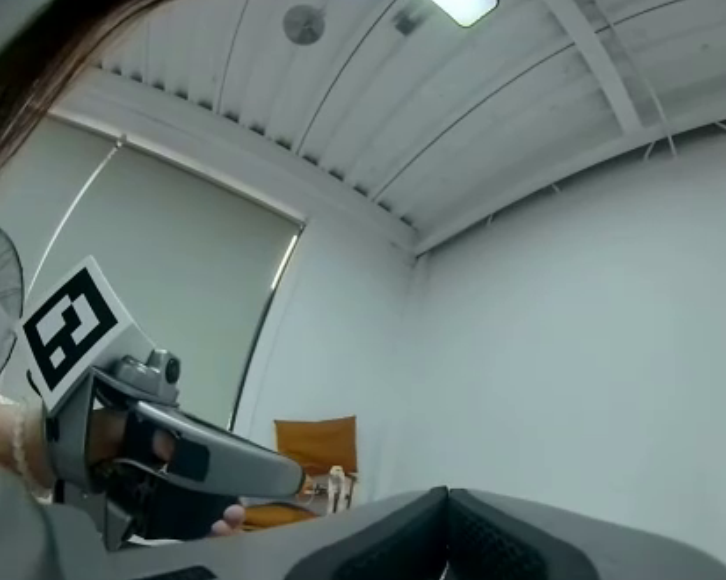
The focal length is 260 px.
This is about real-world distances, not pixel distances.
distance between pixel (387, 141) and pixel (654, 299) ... 2.00 metres.
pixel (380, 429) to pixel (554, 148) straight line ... 2.43 metres.
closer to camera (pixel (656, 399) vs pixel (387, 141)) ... Pixel (656, 399).
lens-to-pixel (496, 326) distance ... 1.45 metres.
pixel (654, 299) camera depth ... 0.69 metres.
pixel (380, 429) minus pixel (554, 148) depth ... 0.44 metres.
